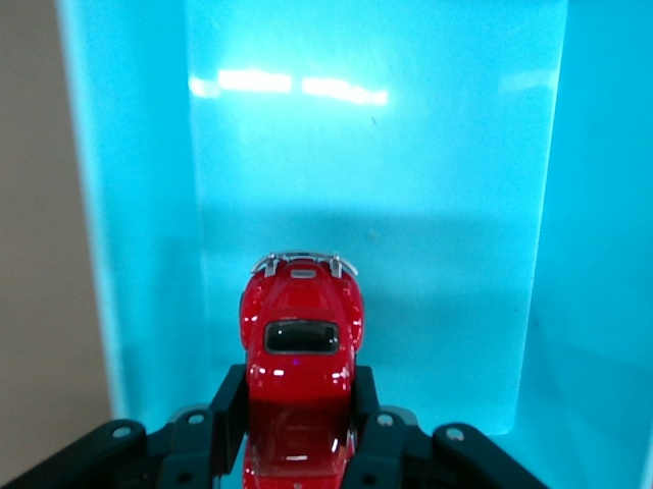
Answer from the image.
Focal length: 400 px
### closest to cam between the spot at pixel column 523, row 394 and the spot at pixel column 623, row 248?
A) the spot at pixel column 523, row 394
B) the spot at pixel column 623, row 248
B)

### what depth is the spot at pixel column 518, row 107 at
A) 395 millimeters
B) 658 millimeters
C) 238 millimeters
D) 143 millimeters
C)

### Along the viewing direction, how far away is the spot at pixel column 20, row 417?
A) 107 millimeters
B) 171 millimeters
C) 275 millimeters
C)

### What distance is the spot at pixel column 234, row 430 from the camera at?
A) 130 millimeters
B) 79 millimeters
A)

### Along the viewing direction, how far away is the spot at pixel column 595, row 124?
A) 896 millimeters
B) 100 millimeters
C) 431 millimeters
D) 207 millimeters
D)

### Could you tell me how far apart the spot at pixel column 620, row 391 and the spot at pixel column 595, row 124 really are?
A) 649 millimeters
B) 386 millimeters
C) 137 millimeters
D) 230 millimeters
C)

